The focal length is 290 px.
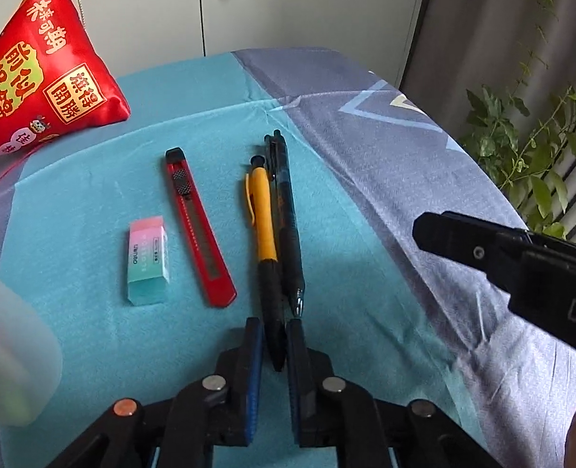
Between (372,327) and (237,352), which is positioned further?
(372,327)

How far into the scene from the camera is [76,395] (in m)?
0.093

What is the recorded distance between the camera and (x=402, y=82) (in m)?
0.748

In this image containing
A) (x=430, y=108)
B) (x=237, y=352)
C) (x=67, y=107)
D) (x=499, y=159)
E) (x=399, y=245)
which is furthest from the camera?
(x=430, y=108)

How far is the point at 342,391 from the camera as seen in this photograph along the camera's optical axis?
2.76 inches

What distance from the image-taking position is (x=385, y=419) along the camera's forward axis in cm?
6.4

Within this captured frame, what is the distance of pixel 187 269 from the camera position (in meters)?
0.140

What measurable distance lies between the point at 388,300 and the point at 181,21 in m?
0.569

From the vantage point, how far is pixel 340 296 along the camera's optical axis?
0.137m

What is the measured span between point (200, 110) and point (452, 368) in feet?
0.855

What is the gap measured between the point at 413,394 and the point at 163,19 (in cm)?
61.9

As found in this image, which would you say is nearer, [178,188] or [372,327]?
[372,327]

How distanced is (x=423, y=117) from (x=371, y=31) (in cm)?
48.9

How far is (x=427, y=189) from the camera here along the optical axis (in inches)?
7.52

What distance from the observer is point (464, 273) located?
0.149 metres

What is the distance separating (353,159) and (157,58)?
48.3cm

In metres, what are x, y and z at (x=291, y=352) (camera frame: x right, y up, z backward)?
(0.001, -0.040, -0.092)

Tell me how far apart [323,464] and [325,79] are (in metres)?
0.325

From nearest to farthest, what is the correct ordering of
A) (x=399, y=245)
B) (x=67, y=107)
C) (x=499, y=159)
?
(x=399, y=245)
(x=67, y=107)
(x=499, y=159)

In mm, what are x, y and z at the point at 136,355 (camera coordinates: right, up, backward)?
(-69, -55, -110)

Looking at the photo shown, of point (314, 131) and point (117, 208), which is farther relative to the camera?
point (314, 131)

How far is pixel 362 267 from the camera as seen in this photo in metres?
0.148

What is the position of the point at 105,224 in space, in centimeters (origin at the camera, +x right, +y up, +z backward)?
(-11.2, 0.8, -15.3)
